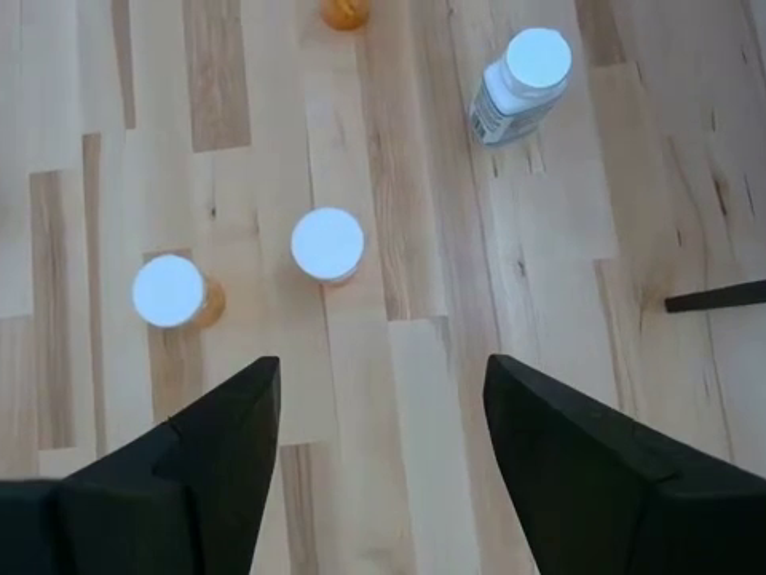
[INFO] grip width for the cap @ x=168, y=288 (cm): 4.5
